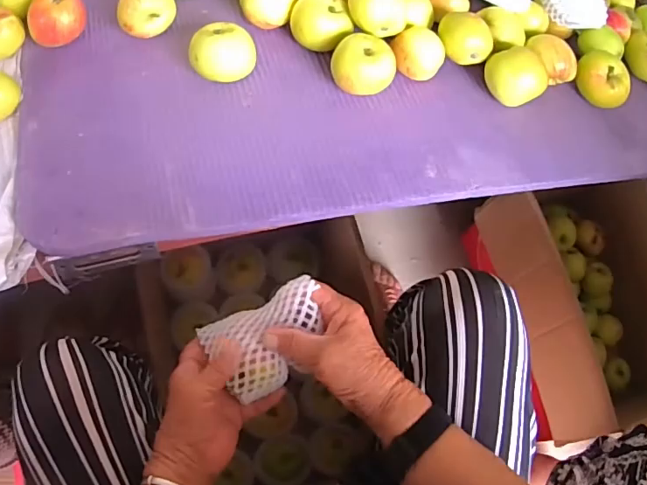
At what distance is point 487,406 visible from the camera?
0.413 m

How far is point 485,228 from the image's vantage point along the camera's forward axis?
82.7 cm

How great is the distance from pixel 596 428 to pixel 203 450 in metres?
0.567

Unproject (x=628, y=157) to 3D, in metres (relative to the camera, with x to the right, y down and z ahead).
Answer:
(0.370, -0.112, 0.565)

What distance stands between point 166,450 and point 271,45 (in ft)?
1.403

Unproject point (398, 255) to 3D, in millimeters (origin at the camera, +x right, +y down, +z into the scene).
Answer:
(134, 21, 955)

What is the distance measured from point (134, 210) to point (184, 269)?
1.098ft

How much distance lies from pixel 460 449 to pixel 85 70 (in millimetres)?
514

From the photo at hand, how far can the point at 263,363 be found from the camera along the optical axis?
1.381ft

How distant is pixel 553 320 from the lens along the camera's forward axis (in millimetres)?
721

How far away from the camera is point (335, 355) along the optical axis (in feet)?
1.303

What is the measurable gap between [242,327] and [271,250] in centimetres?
43.1

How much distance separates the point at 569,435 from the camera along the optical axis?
706mm

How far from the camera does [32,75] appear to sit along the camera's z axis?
1.677 ft

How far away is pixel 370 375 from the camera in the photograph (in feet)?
1.290

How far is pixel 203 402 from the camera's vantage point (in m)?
0.385

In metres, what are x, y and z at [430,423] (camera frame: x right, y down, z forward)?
(0.085, 0.133, 0.386)
